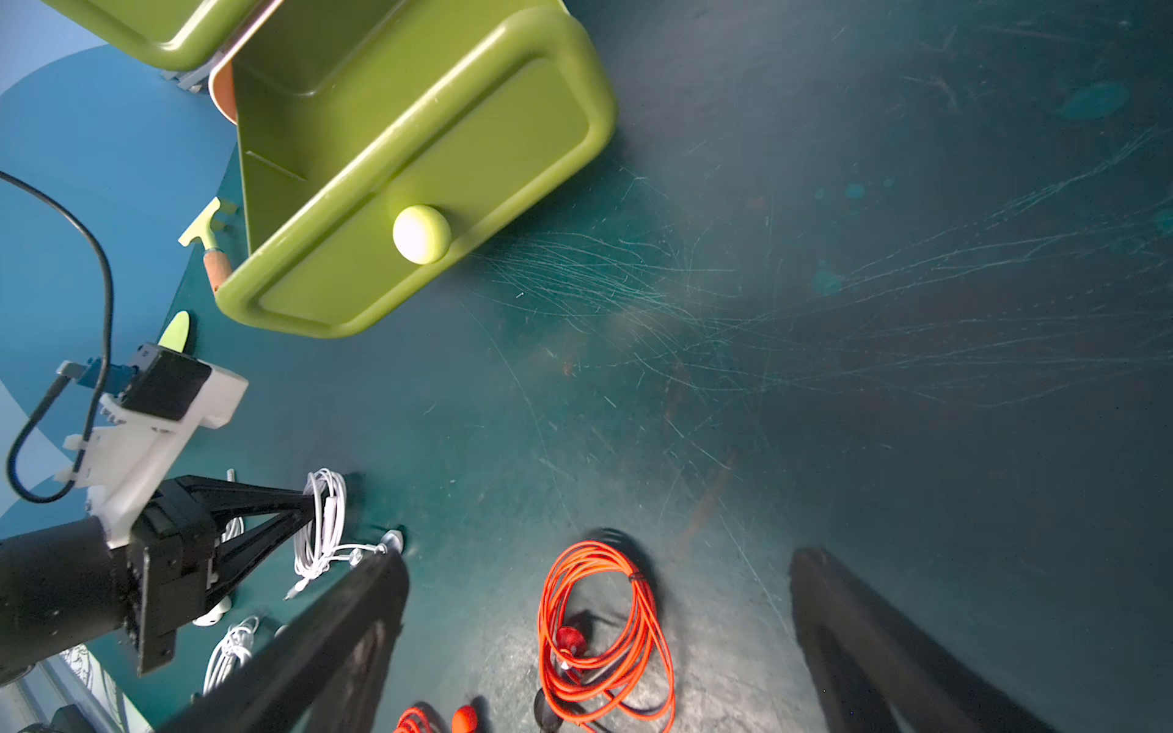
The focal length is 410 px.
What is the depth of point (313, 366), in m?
0.37
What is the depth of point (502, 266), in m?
0.30
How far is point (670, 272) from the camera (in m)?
0.23
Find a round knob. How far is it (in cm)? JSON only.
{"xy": [421, 233], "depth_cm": 17.9}
